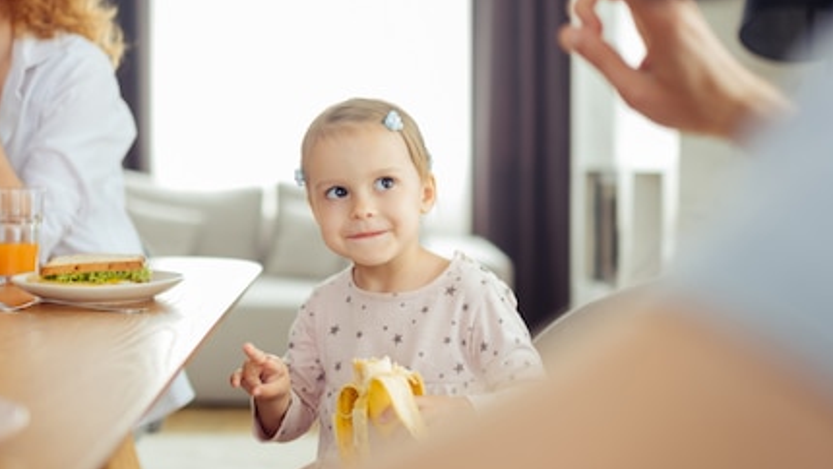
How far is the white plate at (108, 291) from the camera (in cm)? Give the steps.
Opposite edges: (14, 285), (183, 279)
True size ≈ 21.7 cm
Apparent size = √((183 − 14)² + (285 − 279)²) = 169 px
Focal length ≈ 1090 px
Distance = focal length × true size / apparent size = 1090 × 21.7 / 169 = 140.0 cm
